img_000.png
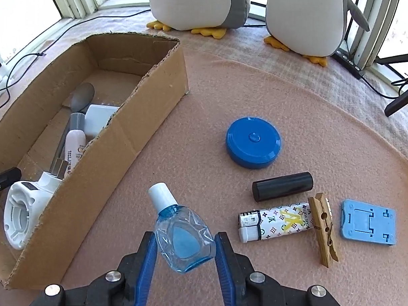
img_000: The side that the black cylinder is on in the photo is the right.
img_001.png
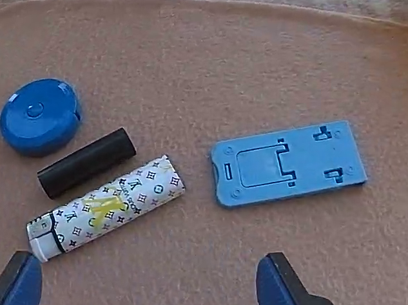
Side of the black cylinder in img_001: left.
